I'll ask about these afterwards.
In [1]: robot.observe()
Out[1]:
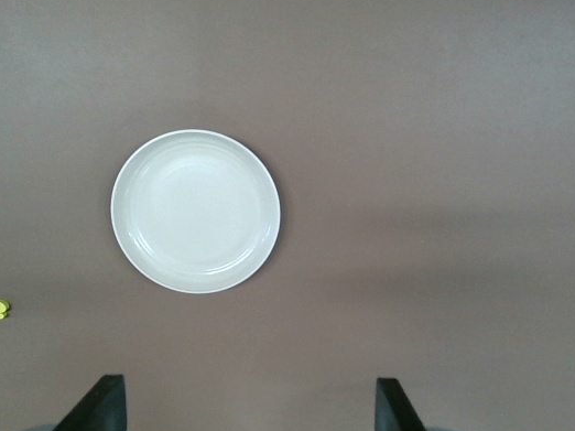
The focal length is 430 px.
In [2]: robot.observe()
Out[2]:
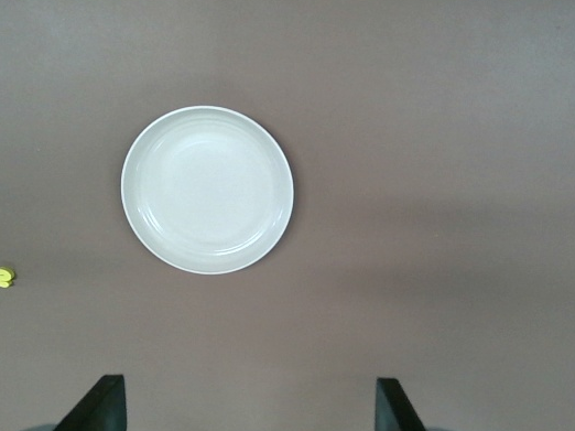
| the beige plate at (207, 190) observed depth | 20.2 inches |
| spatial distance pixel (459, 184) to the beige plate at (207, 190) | 12.1 inches |
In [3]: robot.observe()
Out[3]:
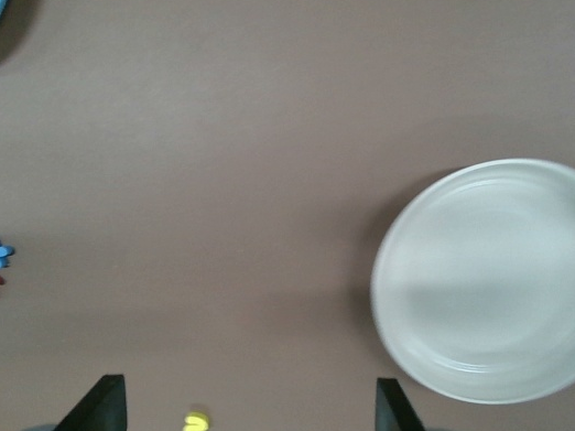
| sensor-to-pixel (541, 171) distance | 12.5 inches |
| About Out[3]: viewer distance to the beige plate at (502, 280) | 13.7 inches |
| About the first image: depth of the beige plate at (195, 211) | 20.6 inches |
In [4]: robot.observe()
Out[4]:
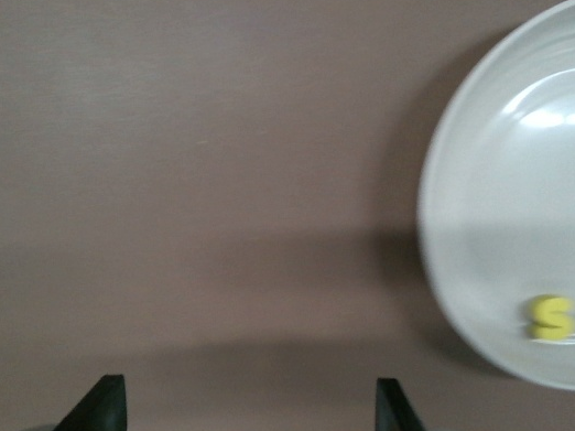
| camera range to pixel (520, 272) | 9.1 inches |
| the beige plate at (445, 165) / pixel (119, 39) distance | 6.9 inches |
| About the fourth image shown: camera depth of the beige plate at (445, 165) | 8.4 inches |
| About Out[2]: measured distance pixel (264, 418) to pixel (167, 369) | 6.1 inches |
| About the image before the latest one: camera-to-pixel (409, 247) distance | 13.5 inches |
